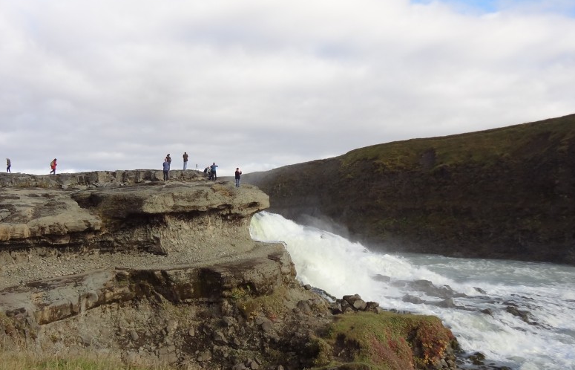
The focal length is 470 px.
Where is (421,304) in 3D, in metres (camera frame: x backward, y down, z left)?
(-25.42, 6.20, -6.92)

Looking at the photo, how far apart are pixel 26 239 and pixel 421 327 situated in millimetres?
15585

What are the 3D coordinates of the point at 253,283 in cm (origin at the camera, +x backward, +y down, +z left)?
(-1972, 405, 143)

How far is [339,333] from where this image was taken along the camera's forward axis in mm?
17838

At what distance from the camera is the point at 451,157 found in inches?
2577

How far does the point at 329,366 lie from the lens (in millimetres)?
15735

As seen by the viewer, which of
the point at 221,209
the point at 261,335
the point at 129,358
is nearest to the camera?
the point at 129,358

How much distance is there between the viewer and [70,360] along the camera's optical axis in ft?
30.9

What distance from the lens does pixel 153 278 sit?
1898 cm

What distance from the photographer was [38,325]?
15.6 metres

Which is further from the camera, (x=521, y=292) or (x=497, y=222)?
(x=497, y=222)

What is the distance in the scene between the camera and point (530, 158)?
186 feet

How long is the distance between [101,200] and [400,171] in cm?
5377

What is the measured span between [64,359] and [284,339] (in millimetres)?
9758

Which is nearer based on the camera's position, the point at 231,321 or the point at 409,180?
the point at 231,321

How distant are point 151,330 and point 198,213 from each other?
630 cm

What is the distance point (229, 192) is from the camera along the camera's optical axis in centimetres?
2413

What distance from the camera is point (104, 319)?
1795 centimetres

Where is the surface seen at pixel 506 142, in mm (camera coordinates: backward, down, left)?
(-62909, -5543, -28076)

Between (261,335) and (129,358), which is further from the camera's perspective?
(261,335)

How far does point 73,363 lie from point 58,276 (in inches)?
412

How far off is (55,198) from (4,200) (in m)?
2.04

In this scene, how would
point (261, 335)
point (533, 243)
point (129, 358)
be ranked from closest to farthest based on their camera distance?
point (129, 358)
point (261, 335)
point (533, 243)
